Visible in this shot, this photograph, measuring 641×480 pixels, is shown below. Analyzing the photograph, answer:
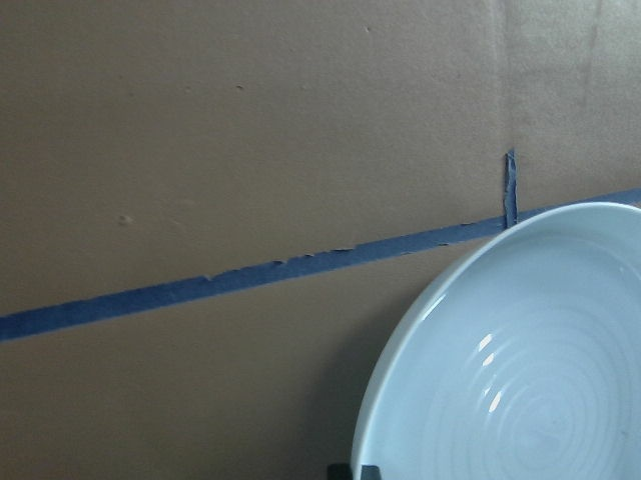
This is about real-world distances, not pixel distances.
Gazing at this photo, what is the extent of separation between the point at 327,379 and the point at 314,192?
8.7 centimetres

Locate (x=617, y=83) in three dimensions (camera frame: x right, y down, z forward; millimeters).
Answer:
(179, -100, 284)

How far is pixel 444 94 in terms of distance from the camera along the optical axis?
0.774ft

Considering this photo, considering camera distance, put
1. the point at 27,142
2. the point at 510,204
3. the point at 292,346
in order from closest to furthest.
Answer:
the point at 27,142 → the point at 292,346 → the point at 510,204

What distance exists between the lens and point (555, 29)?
0.262 m

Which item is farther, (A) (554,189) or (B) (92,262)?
(A) (554,189)

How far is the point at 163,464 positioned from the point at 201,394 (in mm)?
32

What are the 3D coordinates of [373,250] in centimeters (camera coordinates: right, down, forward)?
(2.5, 0.1, 22.6)

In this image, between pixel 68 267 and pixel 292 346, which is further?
pixel 292 346

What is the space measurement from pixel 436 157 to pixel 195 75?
12.0cm

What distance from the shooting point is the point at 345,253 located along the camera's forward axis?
220 mm

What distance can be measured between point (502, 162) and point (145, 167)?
0.180 m

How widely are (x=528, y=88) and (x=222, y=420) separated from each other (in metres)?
0.230

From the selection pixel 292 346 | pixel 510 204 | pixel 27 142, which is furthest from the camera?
pixel 510 204

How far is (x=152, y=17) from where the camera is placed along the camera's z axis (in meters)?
0.181

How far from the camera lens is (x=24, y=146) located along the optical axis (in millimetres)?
169

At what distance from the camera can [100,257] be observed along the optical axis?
7.11 inches

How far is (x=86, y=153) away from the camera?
17.6cm

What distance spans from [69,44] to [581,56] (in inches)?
10.38

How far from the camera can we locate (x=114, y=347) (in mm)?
184

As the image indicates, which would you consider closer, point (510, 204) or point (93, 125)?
point (93, 125)

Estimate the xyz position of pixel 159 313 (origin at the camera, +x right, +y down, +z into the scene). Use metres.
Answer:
(-0.065, 0.026, 0.189)

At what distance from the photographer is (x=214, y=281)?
19.7 centimetres
